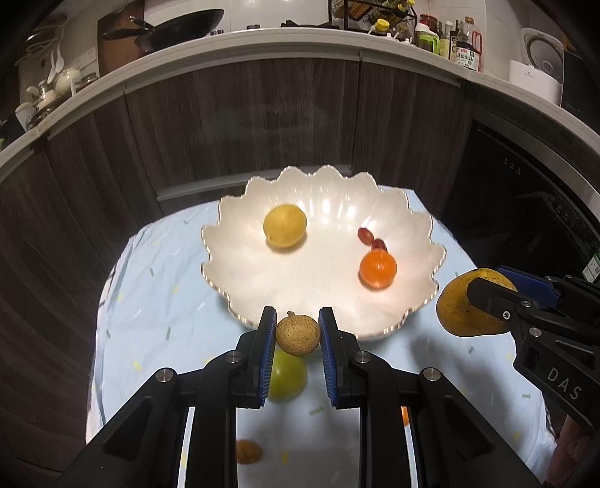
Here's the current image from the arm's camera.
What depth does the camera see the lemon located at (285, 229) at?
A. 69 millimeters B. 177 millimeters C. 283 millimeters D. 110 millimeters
C
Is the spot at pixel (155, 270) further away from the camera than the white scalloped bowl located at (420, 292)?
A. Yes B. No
A
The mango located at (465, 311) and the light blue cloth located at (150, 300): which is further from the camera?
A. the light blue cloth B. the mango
A
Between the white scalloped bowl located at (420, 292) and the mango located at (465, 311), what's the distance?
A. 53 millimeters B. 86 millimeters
B
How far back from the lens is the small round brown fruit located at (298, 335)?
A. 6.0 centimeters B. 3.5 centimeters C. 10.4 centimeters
C
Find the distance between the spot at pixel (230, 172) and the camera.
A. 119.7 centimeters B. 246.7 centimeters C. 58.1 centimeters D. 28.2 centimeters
C
